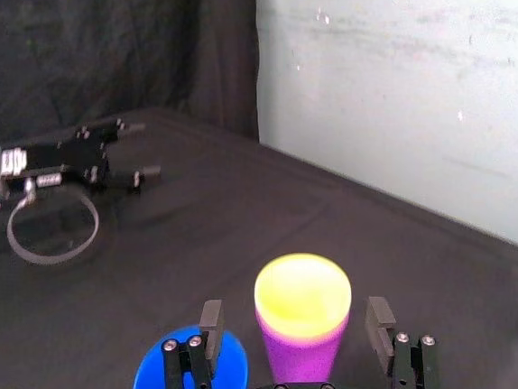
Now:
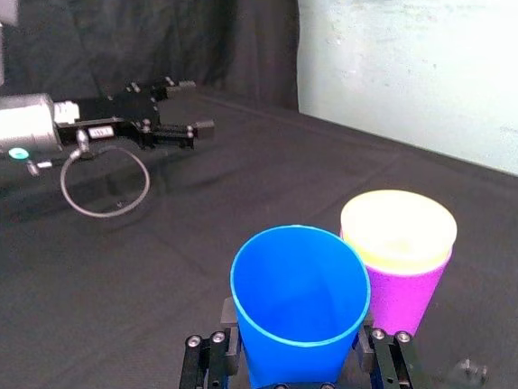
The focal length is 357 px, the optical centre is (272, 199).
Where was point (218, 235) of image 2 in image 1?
[164, 276]
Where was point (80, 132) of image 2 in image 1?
[27, 181]
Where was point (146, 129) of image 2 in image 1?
[93, 179]
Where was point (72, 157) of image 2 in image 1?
[19, 206]
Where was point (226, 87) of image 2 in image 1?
[190, 107]
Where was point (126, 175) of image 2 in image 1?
[79, 210]
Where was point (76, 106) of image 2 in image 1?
[24, 154]
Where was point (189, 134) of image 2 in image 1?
[136, 182]
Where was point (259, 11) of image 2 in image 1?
[221, 36]
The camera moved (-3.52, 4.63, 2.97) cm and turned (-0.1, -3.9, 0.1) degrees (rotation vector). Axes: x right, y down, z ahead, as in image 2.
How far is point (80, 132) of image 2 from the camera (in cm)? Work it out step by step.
Same point in image 1: (27, 181)
Lens distortion: small
Without the rotation = (27, 181) rotated by (0.1, 3.9, -0.1) degrees = (61, 182)
Parallax in y = 182 − 132 = 50 px
Pixels from centre = 182 − 199 = -17 px
Depth = (focal length × move down − pixels from centre × move ahead) / parallax = (357 × 4.63 − (-17) × 2.97) / 50 = (1652.91 − (-50.49)) / 50 = 1703.4 / 50 = 34.1 cm
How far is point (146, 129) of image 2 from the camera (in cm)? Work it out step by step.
Same point in image 1: (93, 179)
Lens distortion: small
Without the rotation = (93, 179) rotated by (0.1, 3.9, -0.1) degrees = (122, 179)
Parallax in y = 179 − 129 = 50 px
Pixels from centre = 179 − 199 = -20 px
Depth = (focal length × move down − pixels from centre × move ahead) / parallax = (357 × 4.63 − (-20) × 2.97) / 50 = (1652.91 − (-59.4)) / 50 = 1712.31 / 50 = 34.2 cm
